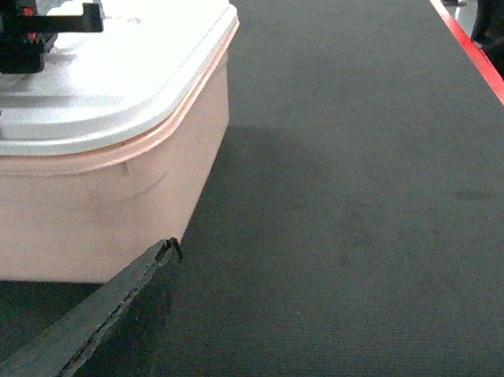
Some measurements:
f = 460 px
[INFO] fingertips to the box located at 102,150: 22cm
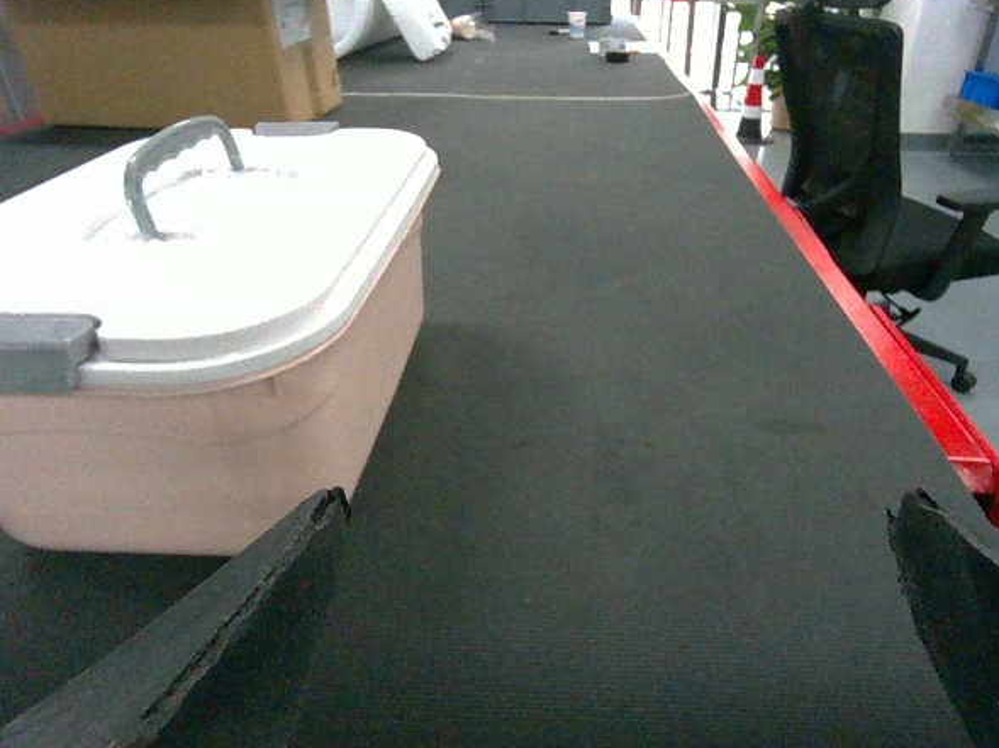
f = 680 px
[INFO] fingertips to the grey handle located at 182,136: 39cm
